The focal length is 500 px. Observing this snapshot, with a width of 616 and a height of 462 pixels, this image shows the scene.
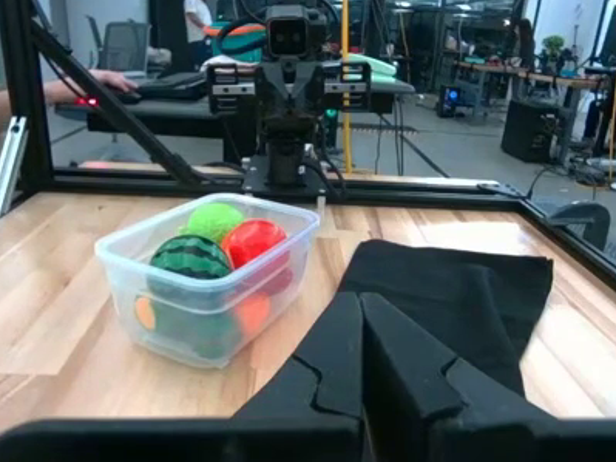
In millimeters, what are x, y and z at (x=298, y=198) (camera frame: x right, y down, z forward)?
(-13, -47, 738)

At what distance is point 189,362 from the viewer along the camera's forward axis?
37.2 centimetres

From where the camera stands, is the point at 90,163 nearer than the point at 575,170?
Yes

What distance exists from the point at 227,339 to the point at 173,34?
175.45 inches

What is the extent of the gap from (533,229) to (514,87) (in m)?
4.681

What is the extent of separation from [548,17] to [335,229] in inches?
200.02

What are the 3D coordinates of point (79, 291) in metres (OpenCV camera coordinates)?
(-0.213, 0.056, 0.473)

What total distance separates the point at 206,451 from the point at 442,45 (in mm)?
5429

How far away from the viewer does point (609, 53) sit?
4.035 metres

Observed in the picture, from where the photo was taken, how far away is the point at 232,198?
0.492 m

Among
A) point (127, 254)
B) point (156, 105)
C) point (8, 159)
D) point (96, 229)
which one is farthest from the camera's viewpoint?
point (156, 105)

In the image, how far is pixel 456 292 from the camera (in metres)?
0.503

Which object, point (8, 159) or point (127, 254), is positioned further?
point (8, 159)

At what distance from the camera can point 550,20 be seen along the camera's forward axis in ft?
15.503

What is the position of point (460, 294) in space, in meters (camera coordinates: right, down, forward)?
(0.153, 0.063, 0.498)

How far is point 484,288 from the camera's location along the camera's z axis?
1.606 ft

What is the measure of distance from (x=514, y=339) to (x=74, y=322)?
0.376 metres

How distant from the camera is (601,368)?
40.5 cm

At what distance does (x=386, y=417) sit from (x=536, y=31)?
18.342 ft

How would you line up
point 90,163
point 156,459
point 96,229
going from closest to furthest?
point 156,459 → point 96,229 → point 90,163

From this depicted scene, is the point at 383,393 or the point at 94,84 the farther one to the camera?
the point at 94,84

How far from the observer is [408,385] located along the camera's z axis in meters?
0.069

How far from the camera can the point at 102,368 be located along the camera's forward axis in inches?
14.62
